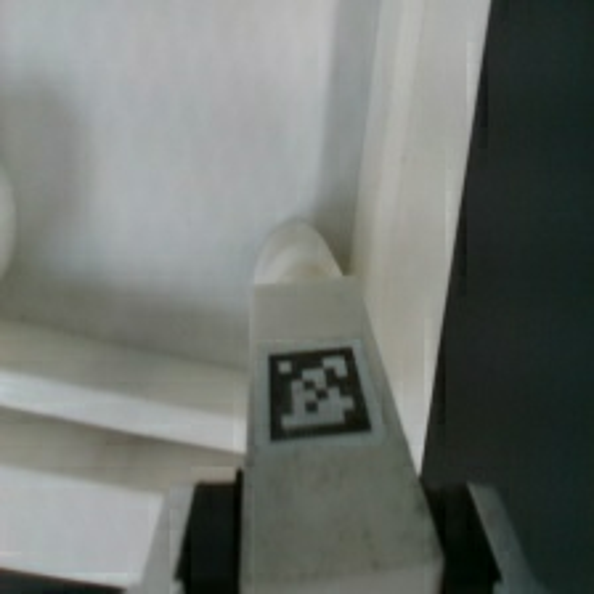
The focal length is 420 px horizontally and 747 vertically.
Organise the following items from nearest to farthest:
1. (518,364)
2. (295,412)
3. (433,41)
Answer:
(295,412) < (433,41) < (518,364)

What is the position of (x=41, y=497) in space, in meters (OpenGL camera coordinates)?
(-0.084, -0.037, -0.135)

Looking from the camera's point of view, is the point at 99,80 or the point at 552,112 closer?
the point at 99,80

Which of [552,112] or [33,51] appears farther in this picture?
[552,112]

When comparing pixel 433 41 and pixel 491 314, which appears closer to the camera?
pixel 433 41

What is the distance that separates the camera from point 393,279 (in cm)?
13.6

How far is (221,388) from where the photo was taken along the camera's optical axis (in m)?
0.148

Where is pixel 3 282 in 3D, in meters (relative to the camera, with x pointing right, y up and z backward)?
(-0.103, 0.002, -0.146)

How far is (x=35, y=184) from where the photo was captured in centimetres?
14.3

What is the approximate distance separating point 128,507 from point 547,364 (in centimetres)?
16.7

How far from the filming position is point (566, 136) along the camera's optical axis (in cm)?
16.4

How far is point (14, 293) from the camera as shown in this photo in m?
0.146

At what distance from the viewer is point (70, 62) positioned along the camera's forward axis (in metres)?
0.140

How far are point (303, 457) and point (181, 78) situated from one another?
0.103 metres

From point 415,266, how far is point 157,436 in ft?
0.286

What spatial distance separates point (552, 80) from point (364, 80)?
74 mm

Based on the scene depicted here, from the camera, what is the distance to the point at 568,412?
182mm

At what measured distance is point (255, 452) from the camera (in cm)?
7.0

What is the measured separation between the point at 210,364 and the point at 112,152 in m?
0.054

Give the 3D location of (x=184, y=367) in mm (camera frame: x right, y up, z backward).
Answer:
(-43, -15, -152)

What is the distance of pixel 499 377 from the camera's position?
0.176 m

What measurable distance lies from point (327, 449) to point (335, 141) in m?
0.095

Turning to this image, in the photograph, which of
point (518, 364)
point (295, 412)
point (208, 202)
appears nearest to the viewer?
point (295, 412)
